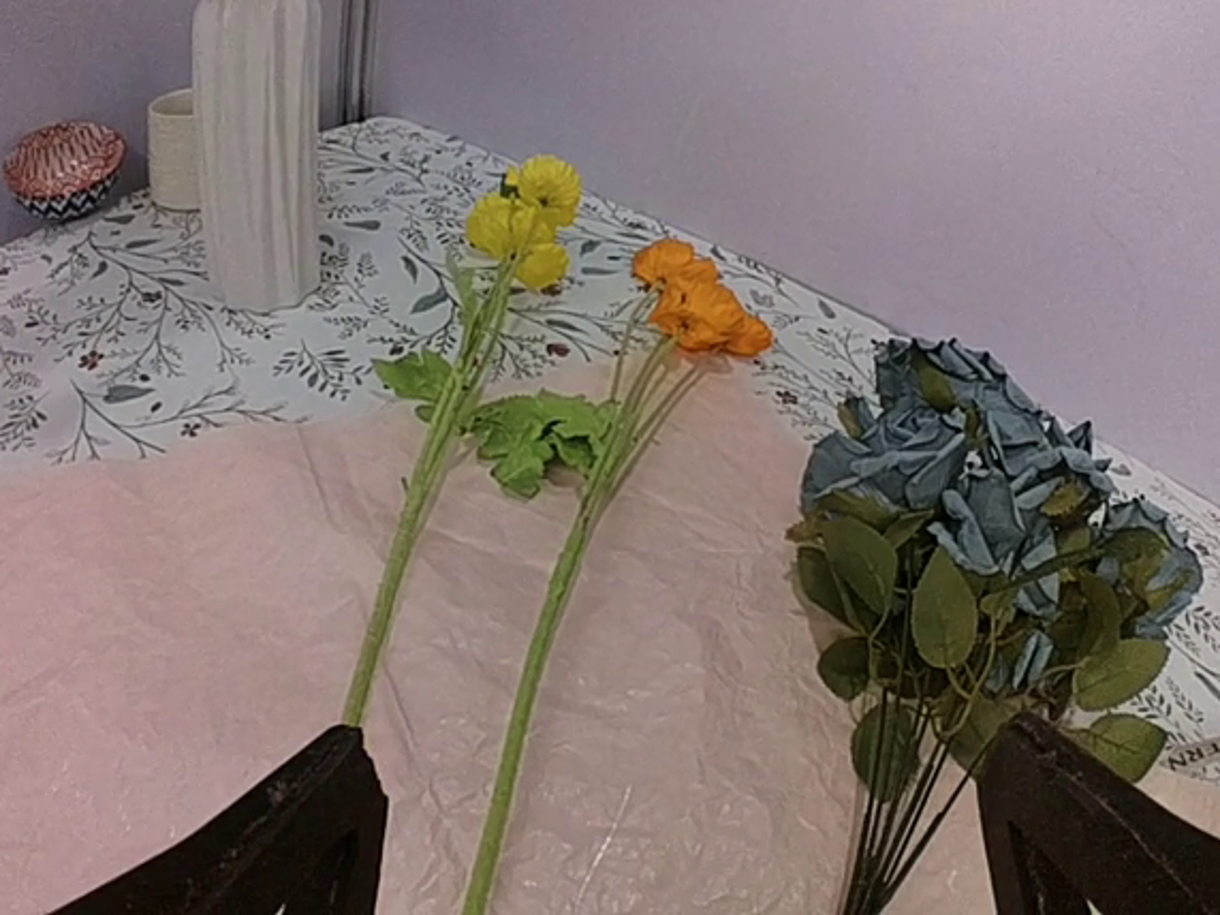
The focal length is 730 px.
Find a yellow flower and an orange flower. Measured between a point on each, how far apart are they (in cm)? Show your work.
Yellow flower: at (548, 182), depth ~ 43.7 cm
Orange flower: at (665, 264), depth ~ 53.0 cm
Difference in the image plane ~ 8.1 cm
Depth difference = 53.0 - 43.7 = 9.3 cm
Total distance = sqrt(difference in the image plane**2 + depth difference**2) = sqrt(8.1**2 + 9.3**2) = 12.3 cm
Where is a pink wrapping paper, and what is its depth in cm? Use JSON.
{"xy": [178, 606], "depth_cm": 24.9}
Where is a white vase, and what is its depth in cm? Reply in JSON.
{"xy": [257, 18], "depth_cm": 31.2}
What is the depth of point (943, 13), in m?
0.443
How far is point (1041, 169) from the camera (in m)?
0.458
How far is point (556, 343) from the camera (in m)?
0.464
